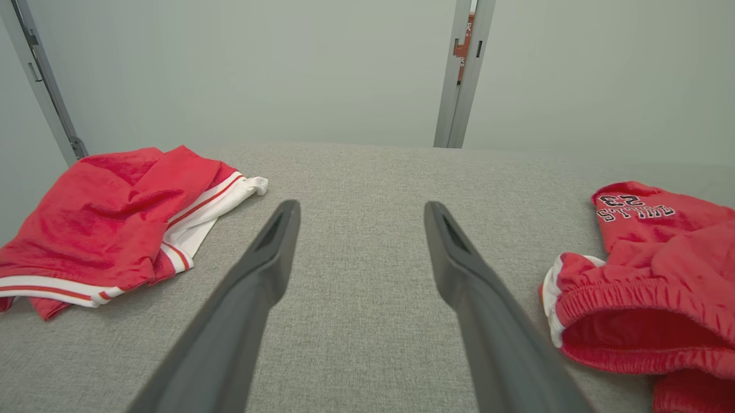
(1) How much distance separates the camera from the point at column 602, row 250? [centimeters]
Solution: 29.0
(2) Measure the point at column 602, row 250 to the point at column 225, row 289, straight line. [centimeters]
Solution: 33.0
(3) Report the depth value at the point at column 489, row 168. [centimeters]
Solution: 42.7
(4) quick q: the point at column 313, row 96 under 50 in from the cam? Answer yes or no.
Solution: yes
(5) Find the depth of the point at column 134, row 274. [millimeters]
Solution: 211
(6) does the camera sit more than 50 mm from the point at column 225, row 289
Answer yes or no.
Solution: yes
